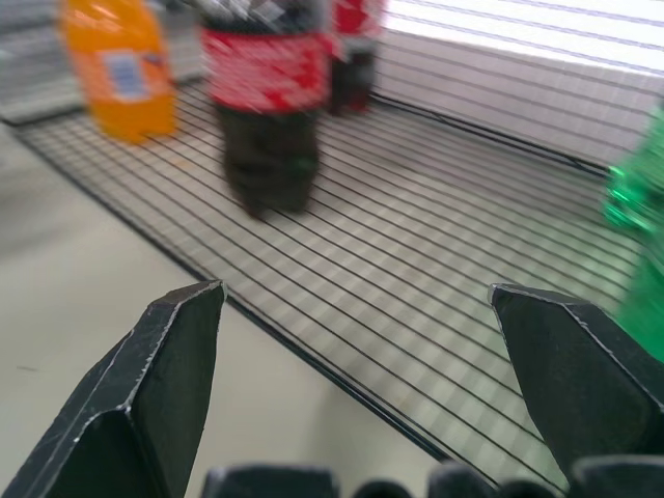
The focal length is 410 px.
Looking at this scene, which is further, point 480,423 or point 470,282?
point 470,282

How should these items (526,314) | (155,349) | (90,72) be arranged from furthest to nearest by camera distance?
(90,72) > (526,314) > (155,349)

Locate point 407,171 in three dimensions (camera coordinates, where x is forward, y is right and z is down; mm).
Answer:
(300, 58, -57)

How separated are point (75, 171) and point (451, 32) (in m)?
0.327

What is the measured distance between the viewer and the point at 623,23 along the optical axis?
294mm

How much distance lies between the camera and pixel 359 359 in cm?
17.7

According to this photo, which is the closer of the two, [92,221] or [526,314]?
[526,314]

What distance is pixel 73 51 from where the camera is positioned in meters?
0.262

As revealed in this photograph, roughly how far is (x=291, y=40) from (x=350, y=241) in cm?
10.9

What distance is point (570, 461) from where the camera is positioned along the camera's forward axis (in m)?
0.074

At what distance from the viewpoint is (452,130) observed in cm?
35.2

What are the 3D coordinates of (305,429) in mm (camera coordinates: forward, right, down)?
(151, -8, 66)

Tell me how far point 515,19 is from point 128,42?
0.295m

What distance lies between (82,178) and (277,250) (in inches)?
5.90

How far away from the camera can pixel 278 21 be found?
0.567 feet

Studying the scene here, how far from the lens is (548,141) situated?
1.164 ft

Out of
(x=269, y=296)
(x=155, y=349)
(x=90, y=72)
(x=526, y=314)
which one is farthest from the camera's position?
(x=90, y=72)

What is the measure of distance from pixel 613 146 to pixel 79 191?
39.5 centimetres

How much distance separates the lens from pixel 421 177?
0.295 m

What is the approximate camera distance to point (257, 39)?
0.175 metres

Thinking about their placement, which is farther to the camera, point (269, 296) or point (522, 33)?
point (522, 33)

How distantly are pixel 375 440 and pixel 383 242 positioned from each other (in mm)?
117

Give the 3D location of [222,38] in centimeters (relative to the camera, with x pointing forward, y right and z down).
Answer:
(17.8, -4.6, -9.2)
